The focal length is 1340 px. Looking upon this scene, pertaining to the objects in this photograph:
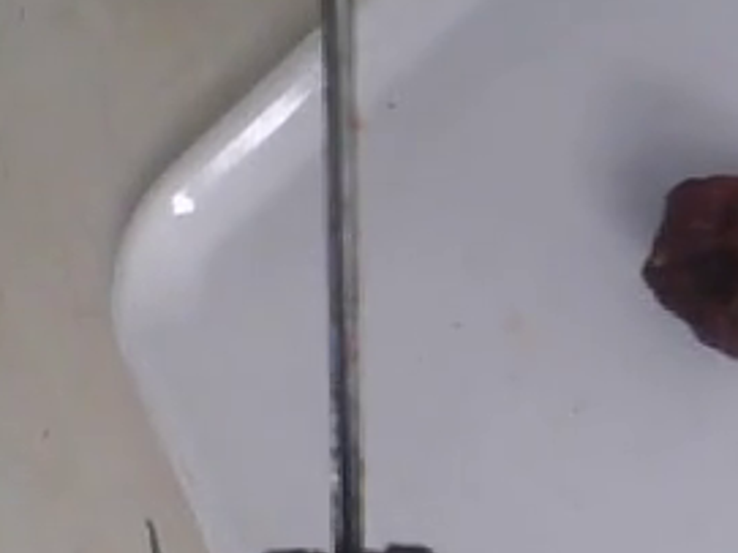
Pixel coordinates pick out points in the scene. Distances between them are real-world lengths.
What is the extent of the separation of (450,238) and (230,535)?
74mm

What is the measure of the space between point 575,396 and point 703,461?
0.026 meters

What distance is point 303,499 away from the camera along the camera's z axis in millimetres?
266

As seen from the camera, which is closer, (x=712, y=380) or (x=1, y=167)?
(x=712, y=380)

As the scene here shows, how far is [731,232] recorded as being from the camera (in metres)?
0.213

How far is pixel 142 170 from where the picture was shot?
0.324m

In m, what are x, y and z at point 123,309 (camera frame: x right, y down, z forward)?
(-0.055, 0.007, 0.301)

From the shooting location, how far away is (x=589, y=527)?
0.764 ft

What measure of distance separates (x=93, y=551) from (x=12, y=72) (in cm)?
14.2

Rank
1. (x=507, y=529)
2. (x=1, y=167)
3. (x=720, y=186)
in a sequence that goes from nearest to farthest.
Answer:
(x=720, y=186) < (x=507, y=529) < (x=1, y=167)

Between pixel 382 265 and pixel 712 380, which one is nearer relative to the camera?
pixel 712 380

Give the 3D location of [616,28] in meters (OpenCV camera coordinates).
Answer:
(0.048, -0.048, 0.263)

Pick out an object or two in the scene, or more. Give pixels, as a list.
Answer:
- skewer [336, 115]

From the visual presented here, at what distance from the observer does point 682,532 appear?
0.224m

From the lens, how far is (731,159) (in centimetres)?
24.2

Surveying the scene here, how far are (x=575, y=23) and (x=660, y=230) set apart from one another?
62 millimetres

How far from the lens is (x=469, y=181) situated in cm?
27.0

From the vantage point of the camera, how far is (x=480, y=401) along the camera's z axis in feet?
0.828
